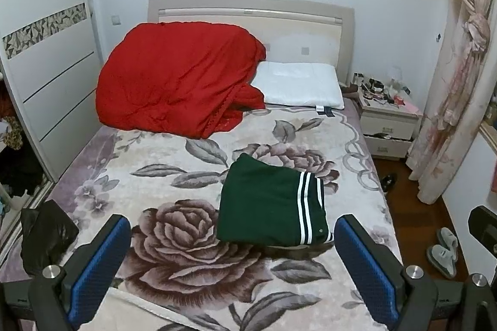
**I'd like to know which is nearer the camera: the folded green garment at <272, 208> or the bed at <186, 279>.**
the bed

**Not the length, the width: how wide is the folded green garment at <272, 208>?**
35.2cm

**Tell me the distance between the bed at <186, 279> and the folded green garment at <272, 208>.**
34.5cm

